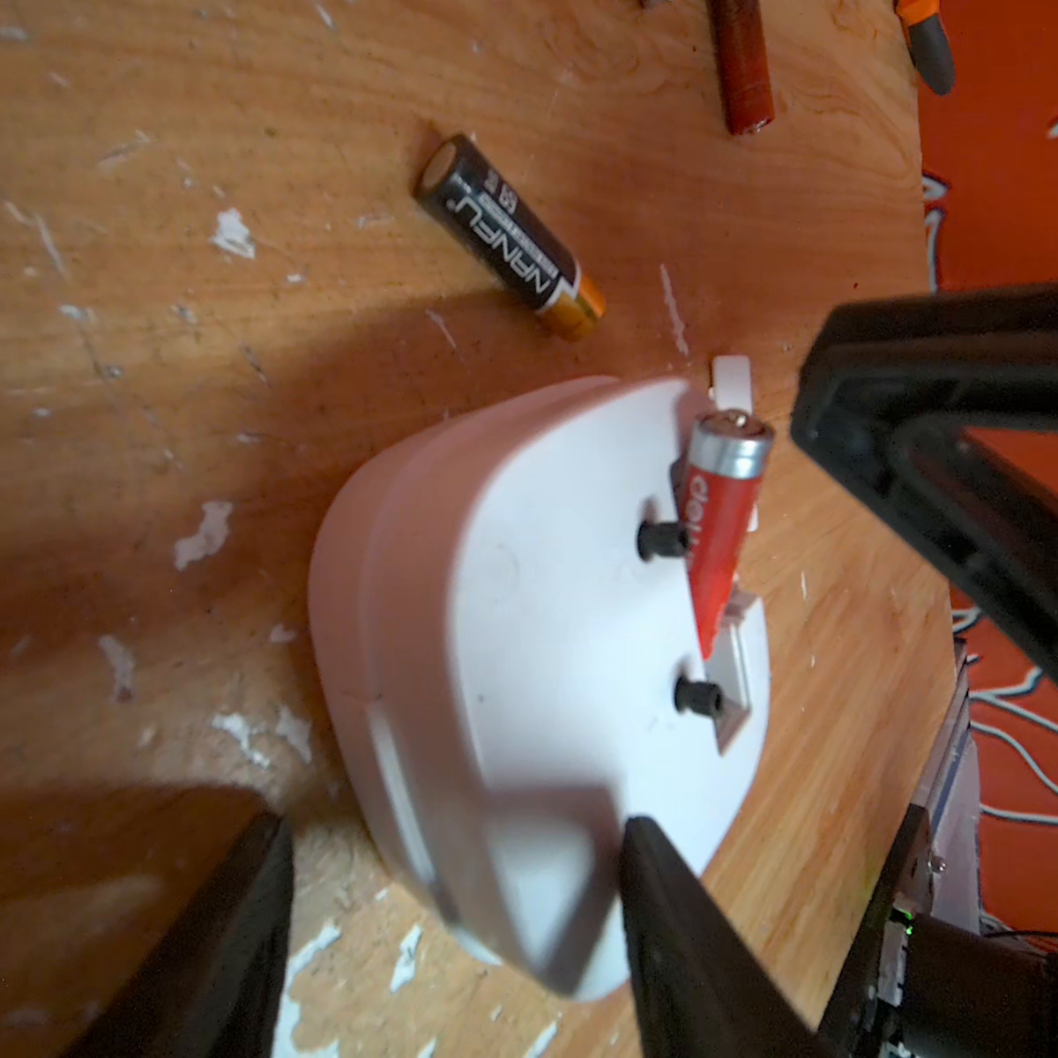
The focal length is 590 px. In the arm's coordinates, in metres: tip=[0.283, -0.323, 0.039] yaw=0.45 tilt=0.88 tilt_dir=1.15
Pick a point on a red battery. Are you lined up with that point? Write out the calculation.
Red battery: pixel (730, 443)
Spot straight below the gripper: (462, 847)
Error right in the picture: about 0.037 m
Error up in the picture: about 0.062 m
Picture right, in the arm's axes = (cos(yaw), sin(yaw)) = (cos(0.45), sin(0.45)) = (0.900, 0.435)
Picture up, in the arm's axes = (-sin(yaw), cos(yaw)) = (-0.435, 0.900)
Move = error right * picture right + error up * picture up = 0.037 * (0.900, 0.435) + 0.062 * (-0.435, 0.900) = (0.006, 0.072) m
New position = tip + move = (0.283, -0.323) + (0.006, 0.072) = (0.289, -0.251) m
Length of the move = sqrt(0.006^2 + 0.072^2) = 0.072 m
Lined up (within 0.02 m)? 0.072 >= 0.02, so no
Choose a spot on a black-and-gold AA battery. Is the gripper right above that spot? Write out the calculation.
Black-and-gold AA battery: pixel (472, 200)
Spot straight below the gripper: (462, 847)
Error right in the picture: about 0.010 m
Error up in the picture: about 0.107 m
Picture right, in the arm's axes = (cos(yaw), sin(yaw)) = (cos(0.45), sin(0.45)) = (0.900, 0.435)
Picture up, in the arm's axes = (-sin(yaw), cos(yaw)) = (-0.435, 0.900)
Move = error right * picture right + error up * picture up = 0.010 * (0.900, 0.435) + 0.107 * (-0.435, 0.900) = (-0.038, 0.101) m
New position = tip + move = (0.283, -0.323) + (-0.038, 0.101) = (0.245, -0.222) m
Length of the move = sqrt((-0.038)^2 + 0.101^2) = 0.108 m
Lined up (within 0.02 m)? 0.108 >= 0.02, so no
